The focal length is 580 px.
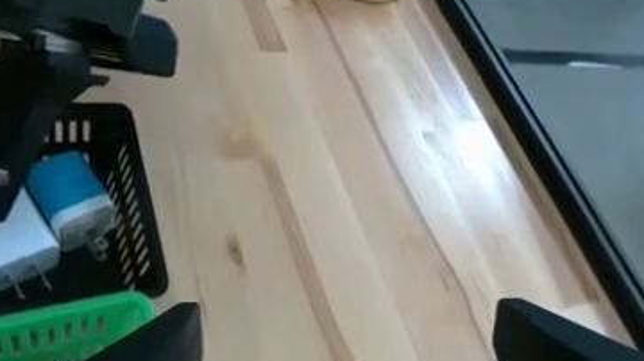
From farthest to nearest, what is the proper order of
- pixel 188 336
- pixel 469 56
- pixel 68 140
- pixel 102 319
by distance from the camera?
pixel 469 56 → pixel 68 140 → pixel 102 319 → pixel 188 336

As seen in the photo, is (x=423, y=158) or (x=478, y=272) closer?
(x=478, y=272)

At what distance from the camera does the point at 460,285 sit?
39.5cm

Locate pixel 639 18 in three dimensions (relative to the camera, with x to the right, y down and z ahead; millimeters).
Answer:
(1458, -738, 2784)

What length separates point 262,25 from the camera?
0.47m

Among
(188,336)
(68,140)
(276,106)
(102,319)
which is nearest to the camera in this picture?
(188,336)

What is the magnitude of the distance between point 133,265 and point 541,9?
2.52 meters

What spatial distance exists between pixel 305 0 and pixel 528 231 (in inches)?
10.43

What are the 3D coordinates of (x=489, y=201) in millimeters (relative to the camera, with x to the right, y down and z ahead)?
(128, 16, 453)

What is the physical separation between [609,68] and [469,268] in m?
2.32

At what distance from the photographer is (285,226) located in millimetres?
370

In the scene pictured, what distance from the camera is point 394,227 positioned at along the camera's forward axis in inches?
15.82

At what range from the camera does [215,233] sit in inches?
13.71

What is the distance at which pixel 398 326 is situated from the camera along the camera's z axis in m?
0.36

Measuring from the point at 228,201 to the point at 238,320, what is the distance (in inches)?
3.13

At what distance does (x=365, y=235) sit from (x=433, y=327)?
0.244ft

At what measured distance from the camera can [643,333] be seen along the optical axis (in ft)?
1.38

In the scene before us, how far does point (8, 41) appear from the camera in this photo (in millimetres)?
254

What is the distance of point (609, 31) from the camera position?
102.54 inches

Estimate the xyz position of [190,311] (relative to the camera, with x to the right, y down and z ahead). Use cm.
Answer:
(-2.3, 2.3, 9.8)

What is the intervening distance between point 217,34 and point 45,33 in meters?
0.21

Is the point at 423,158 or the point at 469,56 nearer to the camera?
the point at 423,158

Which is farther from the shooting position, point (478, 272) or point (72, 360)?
point (478, 272)
